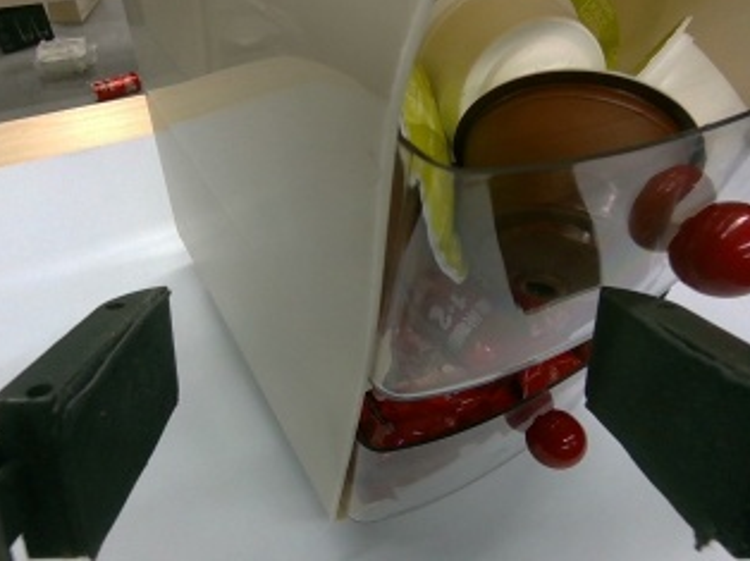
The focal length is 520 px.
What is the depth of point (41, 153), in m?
0.349
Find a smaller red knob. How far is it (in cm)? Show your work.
Position in the image: (555, 440)
Endpoints: (537, 460), (577, 420)
Apparent size = sqrt((577 - 537)^2 + (460 - 420)^2) = 57 px
True size ≈ 1.7 cm
Distance = focal length * true size / apparent size = 520 * 1.7 / 57 = 15.5 cm
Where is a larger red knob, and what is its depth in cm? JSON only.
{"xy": [729, 247], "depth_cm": 8.9}
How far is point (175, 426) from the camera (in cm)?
21.0
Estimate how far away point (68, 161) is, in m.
0.324
